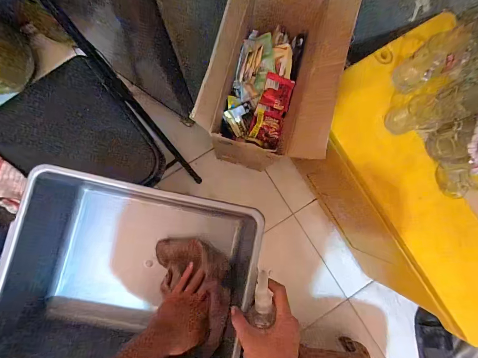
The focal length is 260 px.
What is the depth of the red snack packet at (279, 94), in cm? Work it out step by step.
Edge pixels: (282, 76), (272, 108)
Real span ≈ 10.3 cm
Apparent span = sqrt((282 - 272)^2 + (108 - 76)^2) = 34 px
Distance from the camera = focal length * real span / apparent span = 260 * 10.3 / 34 = 78.8 cm
